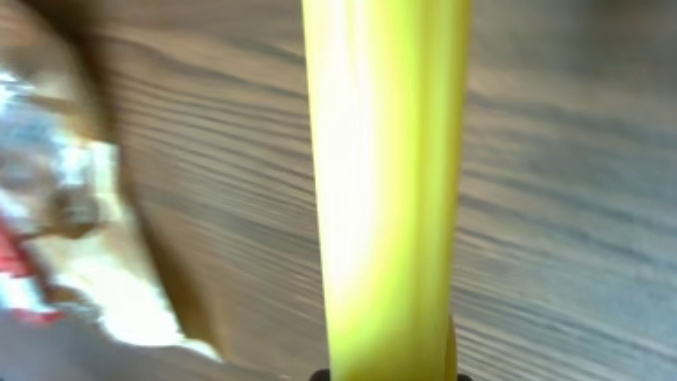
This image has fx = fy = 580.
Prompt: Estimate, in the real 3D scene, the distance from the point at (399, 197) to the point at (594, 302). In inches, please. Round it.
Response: 4 inches.

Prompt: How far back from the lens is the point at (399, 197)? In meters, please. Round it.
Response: 0.06 meters.

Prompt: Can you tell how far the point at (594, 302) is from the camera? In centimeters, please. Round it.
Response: 15 centimeters.

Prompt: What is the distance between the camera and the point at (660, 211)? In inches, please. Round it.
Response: 5 inches.

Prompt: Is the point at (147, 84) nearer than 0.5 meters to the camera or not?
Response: Yes.

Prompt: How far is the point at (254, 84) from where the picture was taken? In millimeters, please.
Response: 191 millimeters.

